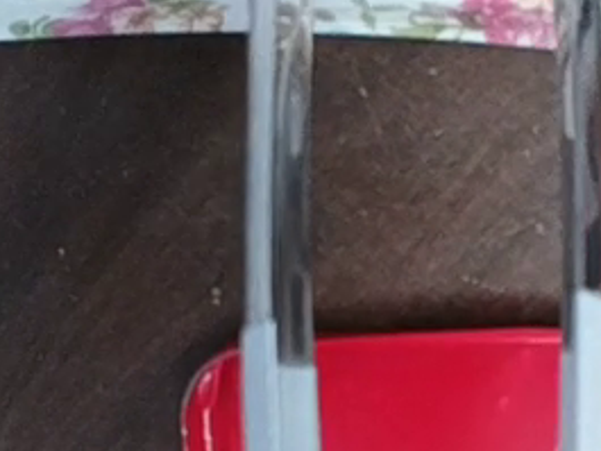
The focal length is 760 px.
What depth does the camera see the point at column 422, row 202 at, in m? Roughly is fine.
0.19
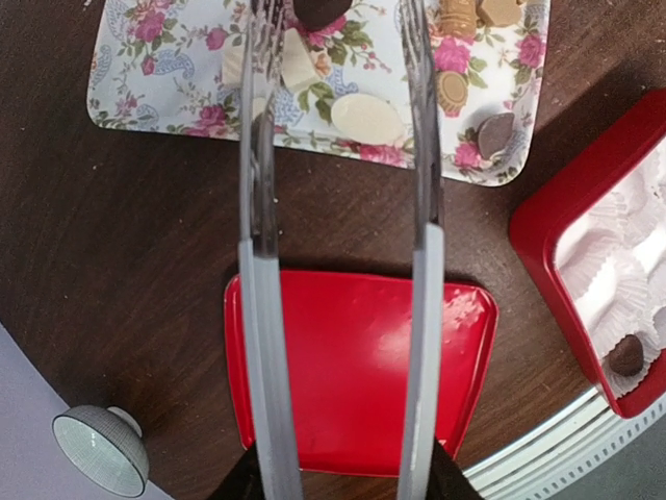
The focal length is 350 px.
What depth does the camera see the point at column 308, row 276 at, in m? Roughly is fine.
0.23
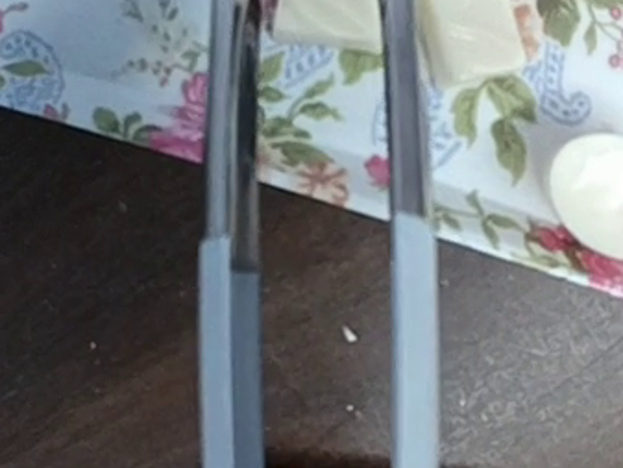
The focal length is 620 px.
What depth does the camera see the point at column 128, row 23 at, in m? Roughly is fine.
0.14
